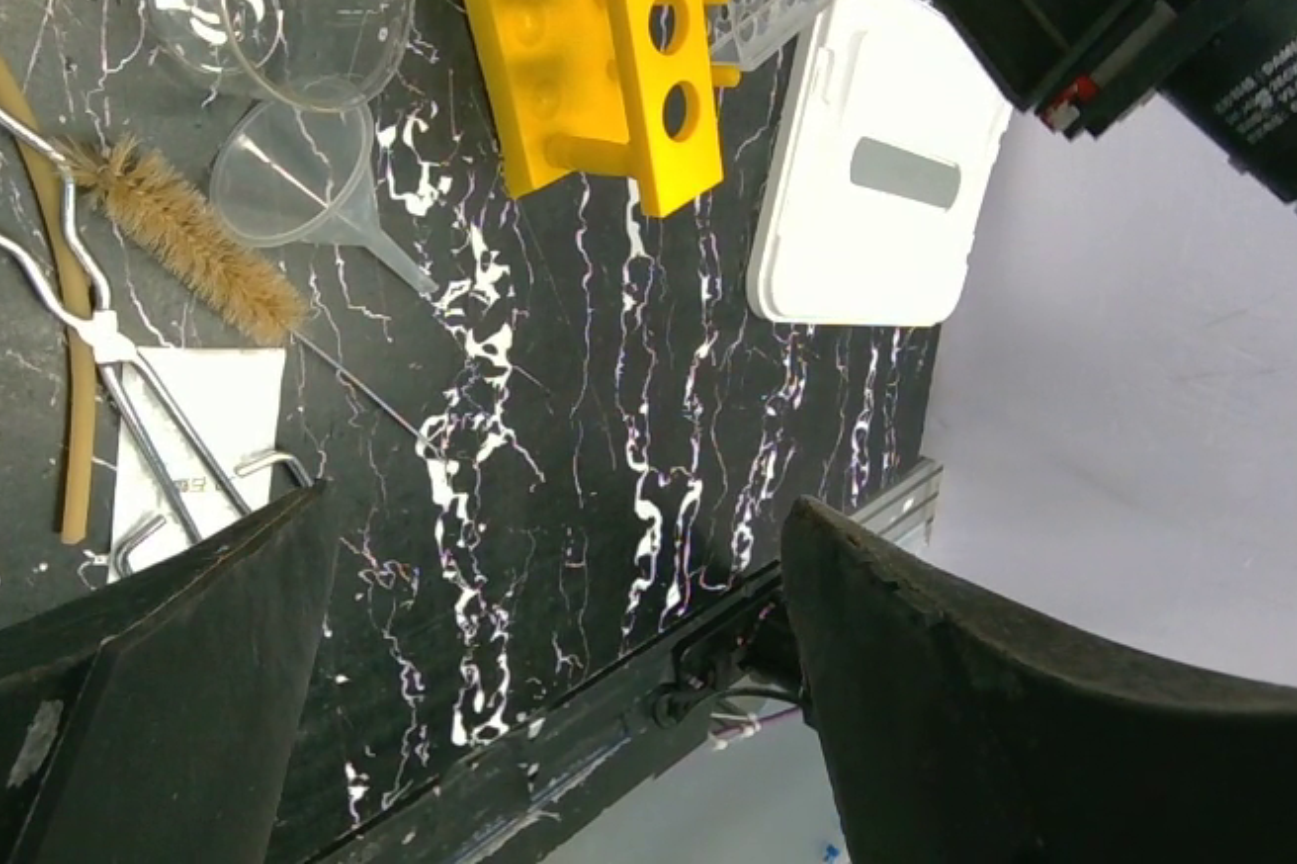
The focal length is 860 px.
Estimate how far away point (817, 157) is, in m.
0.52
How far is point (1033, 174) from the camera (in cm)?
69.0
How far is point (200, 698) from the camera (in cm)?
9.4
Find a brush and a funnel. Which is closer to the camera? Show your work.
Brush: pixel (153, 202), depth ≈ 26.8 cm
Funnel: pixel (293, 192), depth ≈ 31.0 cm
Compare the depths: 26.8 < 31.0
Closer to the camera: brush
